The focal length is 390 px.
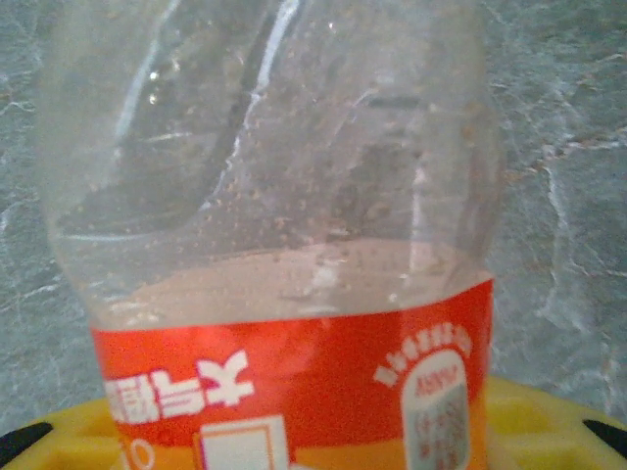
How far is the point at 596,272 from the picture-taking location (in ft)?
0.329

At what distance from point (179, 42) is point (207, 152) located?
0.027m

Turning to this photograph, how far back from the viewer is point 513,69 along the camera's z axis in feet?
0.316

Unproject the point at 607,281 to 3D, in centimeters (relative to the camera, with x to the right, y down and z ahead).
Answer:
(7.9, 1.2, 10.0)

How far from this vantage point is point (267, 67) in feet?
0.309

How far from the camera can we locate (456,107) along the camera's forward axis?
0.317ft

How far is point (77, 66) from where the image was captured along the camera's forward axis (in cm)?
9.3

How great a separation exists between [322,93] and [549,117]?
5.8cm

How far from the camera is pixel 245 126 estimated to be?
9.5 centimetres

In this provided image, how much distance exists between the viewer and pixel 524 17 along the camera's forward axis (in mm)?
96

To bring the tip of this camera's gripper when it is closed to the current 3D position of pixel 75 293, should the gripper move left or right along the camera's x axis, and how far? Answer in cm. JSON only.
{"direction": "left", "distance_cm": 6.0}

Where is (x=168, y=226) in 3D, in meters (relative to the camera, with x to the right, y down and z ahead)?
(-0.035, -0.002, 0.096)

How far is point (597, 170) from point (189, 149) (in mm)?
104

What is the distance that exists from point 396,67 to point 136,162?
0.224 feet

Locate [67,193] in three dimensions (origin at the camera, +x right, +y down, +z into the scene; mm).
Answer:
(-60, -11, 95)

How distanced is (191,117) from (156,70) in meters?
0.014

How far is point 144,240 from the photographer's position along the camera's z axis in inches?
3.79

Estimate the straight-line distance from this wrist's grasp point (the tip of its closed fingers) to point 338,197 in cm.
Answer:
4.5

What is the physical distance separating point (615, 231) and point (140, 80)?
0.416ft

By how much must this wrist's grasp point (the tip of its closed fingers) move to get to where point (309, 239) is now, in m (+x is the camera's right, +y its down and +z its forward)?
(-0.001, -0.034, 0.003)

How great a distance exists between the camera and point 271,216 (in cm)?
9.7
